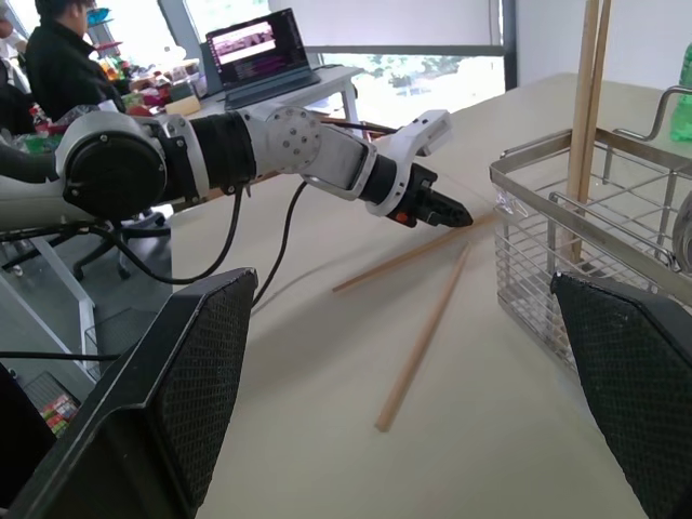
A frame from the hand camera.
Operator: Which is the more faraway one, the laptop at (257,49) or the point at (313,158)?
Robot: The laptop at (257,49).
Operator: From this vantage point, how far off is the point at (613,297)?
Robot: 7.9 centimetres.
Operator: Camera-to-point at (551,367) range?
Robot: 31.5 centimetres.
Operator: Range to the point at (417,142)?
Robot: 42.2 centimetres.
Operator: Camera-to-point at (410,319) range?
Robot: 39.0 centimetres.
